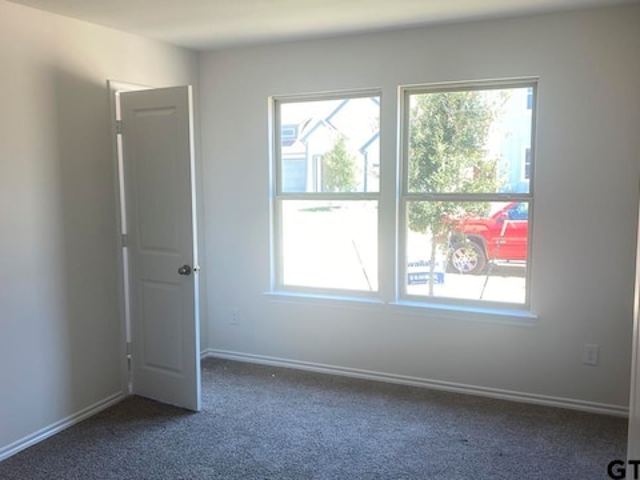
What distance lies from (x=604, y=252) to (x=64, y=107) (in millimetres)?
3390

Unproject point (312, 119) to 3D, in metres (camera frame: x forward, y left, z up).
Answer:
(4.34, 0.06, 0.92)

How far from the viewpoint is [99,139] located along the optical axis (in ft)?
11.7

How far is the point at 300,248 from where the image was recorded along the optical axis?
452 cm

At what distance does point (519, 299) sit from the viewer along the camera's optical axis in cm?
390

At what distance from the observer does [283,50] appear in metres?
4.22

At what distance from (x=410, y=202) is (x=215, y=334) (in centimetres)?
197

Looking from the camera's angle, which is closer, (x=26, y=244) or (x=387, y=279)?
(x=26, y=244)

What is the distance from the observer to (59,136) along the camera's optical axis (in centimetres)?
329

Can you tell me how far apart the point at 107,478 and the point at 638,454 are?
8.91 feet

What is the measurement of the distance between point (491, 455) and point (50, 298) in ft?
8.74

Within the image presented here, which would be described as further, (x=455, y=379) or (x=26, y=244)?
(x=455, y=379)

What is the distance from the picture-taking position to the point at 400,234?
410 cm

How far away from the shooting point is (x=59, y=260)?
333 cm

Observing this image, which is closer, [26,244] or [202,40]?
[26,244]

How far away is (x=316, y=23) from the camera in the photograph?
367 cm

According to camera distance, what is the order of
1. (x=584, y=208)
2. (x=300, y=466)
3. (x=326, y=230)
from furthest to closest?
1. (x=326, y=230)
2. (x=584, y=208)
3. (x=300, y=466)

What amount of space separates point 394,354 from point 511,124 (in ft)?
5.82

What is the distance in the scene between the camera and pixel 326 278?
14.6 ft

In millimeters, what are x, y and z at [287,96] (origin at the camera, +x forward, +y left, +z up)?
(4297, 250, 1087)

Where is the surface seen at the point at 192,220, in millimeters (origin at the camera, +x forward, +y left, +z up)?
(3564, 809, 123)

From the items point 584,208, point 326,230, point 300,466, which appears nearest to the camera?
point 300,466

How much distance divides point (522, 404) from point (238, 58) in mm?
3218
